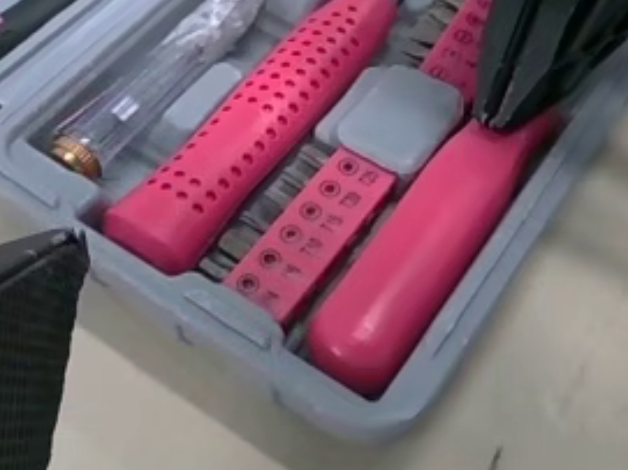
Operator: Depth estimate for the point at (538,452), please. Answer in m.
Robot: 0.193 m
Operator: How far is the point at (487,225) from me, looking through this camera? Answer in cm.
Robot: 20.3 cm
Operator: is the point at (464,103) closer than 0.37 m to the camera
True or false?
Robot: true
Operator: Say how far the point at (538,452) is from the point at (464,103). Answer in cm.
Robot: 8.3 cm
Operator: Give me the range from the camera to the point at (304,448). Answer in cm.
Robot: 19.0 cm
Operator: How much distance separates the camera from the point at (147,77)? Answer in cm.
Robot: 22.9 cm
